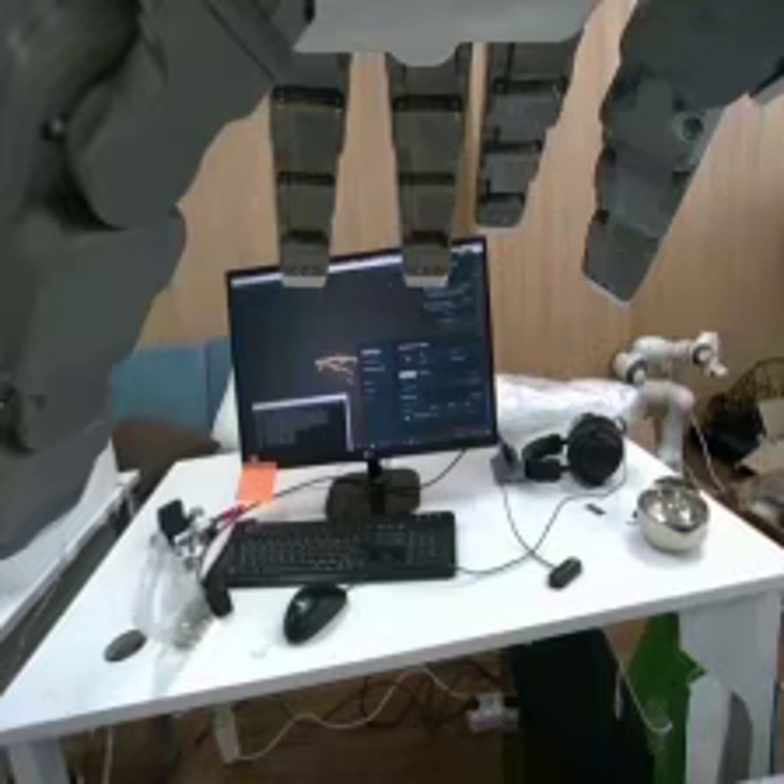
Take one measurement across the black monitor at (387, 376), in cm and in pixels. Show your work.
Actual size ≈ 52.6 cm
Edge pixels: (239, 389), (490, 368)
Size in pixels = √((490 − 239)² + (389 − 368)²) = 252 px
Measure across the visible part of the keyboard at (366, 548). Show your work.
Actual size ≈ 41.2 cm
Edge pixels: (228, 555), (452, 545)
Size in pixels = √((452 − 228)² + (555 − 545)²) = 224 px
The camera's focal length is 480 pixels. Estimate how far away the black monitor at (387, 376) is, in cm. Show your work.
Depth = focal length × actual size / size in pixels = 480 × 52.6 / 252 = 100.2 cm
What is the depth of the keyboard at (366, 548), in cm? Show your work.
Depth = focal length × actual size / size in pixels = 480 × 41.2 / 224 = 88.3 cm
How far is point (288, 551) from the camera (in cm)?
88.0
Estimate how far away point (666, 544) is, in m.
0.793
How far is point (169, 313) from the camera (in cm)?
256.0
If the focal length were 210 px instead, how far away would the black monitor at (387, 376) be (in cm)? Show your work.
Depth = focal length × actual size / size in pixels = 210 × 52.6 / 252 = 43.8 cm
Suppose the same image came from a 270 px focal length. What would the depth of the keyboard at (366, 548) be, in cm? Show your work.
Depth = focal length × actual size / size in pixels = 270 × 41.2 / 224 = 49.7 cm
